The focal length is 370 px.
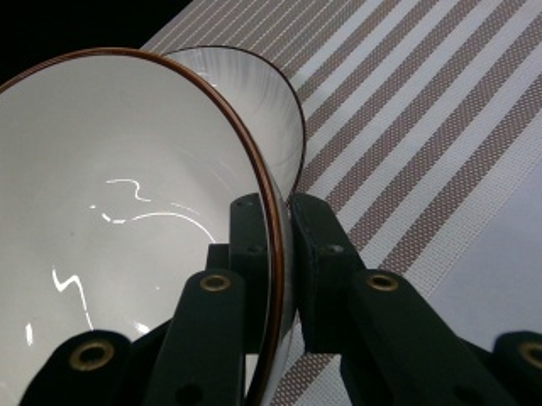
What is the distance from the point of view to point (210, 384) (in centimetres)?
4.8

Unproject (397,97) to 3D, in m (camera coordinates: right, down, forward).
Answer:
(0.075, -0.063, 0.225)

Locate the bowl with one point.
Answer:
[73,235]

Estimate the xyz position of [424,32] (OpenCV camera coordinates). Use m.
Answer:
(0.098, -0.109, 0.242)

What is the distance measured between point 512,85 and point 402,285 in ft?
0.629

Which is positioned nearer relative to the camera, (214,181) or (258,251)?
(258,251)

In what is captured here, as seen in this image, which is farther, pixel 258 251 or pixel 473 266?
pixel 473 266

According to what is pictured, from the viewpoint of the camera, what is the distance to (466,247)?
17.7cm

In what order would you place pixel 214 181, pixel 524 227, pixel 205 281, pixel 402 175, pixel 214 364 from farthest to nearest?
1. pixel 402 175
2. pixel 524 227
3. pixel 214 181
4. pixel 205 281
5. pixel 214 364

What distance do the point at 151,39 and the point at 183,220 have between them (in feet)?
0.764

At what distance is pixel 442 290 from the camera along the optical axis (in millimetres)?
172

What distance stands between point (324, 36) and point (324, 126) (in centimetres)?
8.0

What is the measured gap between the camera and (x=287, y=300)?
79mm

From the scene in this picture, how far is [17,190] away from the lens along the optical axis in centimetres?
16.1

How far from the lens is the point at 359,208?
0.200 m

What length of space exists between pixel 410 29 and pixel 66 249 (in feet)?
0.804

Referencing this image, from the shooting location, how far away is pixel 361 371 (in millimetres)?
67

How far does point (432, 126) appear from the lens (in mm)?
211
